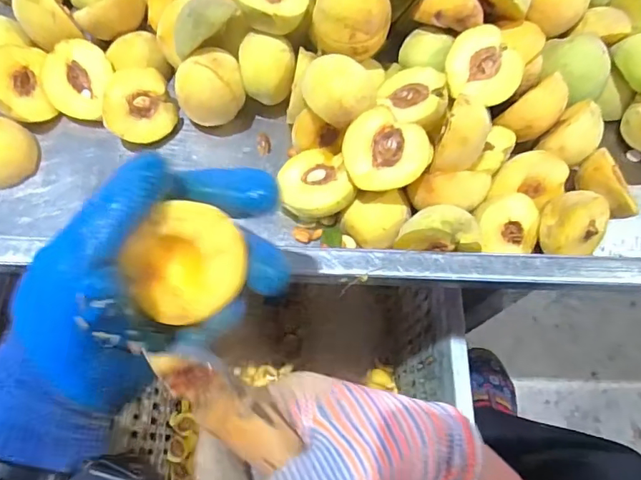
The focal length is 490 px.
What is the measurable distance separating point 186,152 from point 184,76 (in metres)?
0.064

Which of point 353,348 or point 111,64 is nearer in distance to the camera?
point 111,64

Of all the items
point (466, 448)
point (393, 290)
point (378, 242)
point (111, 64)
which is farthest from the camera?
point (393, 290)

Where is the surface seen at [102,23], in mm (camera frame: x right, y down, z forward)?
(-183, -180, 425)

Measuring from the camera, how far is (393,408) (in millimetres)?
221

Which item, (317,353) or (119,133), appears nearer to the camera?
(119,133)

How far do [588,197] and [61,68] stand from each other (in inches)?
16.72

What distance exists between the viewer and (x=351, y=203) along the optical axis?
38.3 centimetres

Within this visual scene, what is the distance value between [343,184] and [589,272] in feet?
0.609

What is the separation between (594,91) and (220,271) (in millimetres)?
382

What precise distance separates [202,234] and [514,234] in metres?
0.254

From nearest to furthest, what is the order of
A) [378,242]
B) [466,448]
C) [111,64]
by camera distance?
1. [466,448]
2. [378,242]
3. [111,64]

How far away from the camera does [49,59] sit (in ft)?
1.350

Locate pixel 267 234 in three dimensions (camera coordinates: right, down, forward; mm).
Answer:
(-43, -4, 396)

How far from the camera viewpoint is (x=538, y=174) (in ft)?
1.307

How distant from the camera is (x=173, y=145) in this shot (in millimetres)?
429

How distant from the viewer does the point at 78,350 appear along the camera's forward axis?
0.198 meters

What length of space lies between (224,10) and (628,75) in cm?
33.8

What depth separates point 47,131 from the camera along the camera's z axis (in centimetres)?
42.4

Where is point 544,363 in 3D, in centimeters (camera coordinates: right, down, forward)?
(34.0, 19.1, 75.4)

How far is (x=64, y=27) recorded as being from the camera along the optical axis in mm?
421

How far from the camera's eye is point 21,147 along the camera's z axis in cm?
39.2

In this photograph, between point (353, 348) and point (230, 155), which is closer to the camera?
point (230, 155)
